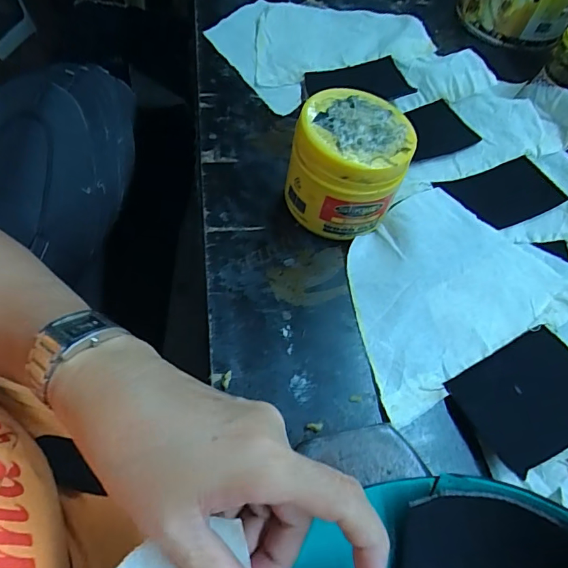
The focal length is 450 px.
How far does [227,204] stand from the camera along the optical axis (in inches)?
16.09

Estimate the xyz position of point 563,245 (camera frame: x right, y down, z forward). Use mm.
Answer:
(247, -34, 398)

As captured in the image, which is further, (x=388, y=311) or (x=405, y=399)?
(x=388, y=311)

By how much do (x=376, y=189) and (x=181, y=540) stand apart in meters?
0.262

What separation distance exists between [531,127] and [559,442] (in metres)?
0.301

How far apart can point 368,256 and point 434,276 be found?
5.7 cm

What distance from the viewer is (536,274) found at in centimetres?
38.9

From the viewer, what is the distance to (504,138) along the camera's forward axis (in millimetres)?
446

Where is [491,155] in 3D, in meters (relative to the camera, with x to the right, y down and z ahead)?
(0.205, -0.127, 0.444)

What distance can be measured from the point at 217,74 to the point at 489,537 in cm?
49.3

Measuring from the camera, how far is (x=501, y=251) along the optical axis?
0.398 meters

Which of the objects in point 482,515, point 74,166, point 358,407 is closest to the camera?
point 482,515

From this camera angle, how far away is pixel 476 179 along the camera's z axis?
1.434ft

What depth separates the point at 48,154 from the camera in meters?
0.514

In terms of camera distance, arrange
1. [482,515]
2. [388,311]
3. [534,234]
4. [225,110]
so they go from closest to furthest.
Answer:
[482,515] < [388,311] < [534,234] < [225,110]

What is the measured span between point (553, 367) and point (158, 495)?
11.94 inches

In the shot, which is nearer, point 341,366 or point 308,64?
point 341,366

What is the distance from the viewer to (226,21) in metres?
0.532

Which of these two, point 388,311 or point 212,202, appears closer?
point 388,311

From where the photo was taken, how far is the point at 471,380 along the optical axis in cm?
34.0

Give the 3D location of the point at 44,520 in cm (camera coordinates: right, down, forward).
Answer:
(-12.7, 12.5, 23.8)

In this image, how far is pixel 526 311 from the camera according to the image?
37.1cm

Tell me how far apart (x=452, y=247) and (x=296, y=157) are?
15.4 centimetres
